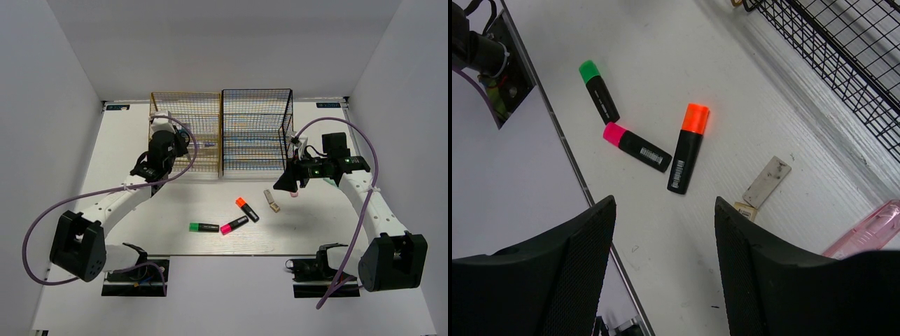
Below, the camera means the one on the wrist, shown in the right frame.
<question>Does the black rack at (844, 48) lie closer than 600 millimetres to the tips of the claw?</question>
<answer>Yes</answer>
